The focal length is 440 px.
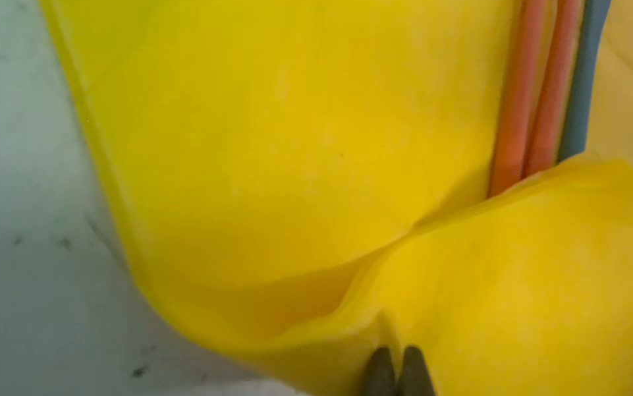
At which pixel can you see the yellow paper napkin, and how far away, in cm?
(285,60), 9.1 cm

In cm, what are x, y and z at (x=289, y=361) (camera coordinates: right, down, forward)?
(-0.4, 2.8, 9.2)

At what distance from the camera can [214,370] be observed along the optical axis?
91 mm

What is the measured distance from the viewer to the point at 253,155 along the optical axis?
89 millimetres

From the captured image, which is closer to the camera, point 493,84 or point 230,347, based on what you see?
point 230,347

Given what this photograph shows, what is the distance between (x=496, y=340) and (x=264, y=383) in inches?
2.09

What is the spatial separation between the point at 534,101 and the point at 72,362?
0.120 m

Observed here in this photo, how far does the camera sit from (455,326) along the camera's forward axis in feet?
0.341

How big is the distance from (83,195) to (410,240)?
6.3 centimetres

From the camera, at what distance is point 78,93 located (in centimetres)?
8.0

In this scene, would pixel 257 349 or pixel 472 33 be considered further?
pixel 472 33

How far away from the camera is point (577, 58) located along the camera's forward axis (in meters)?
0.129

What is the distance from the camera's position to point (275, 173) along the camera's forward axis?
91mm

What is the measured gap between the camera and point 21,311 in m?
0.079

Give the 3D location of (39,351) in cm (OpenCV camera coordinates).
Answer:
(-4.0, 2.0, 8.0)

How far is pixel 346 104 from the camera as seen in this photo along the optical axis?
3.81 inches

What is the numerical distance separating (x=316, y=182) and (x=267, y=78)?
22mm
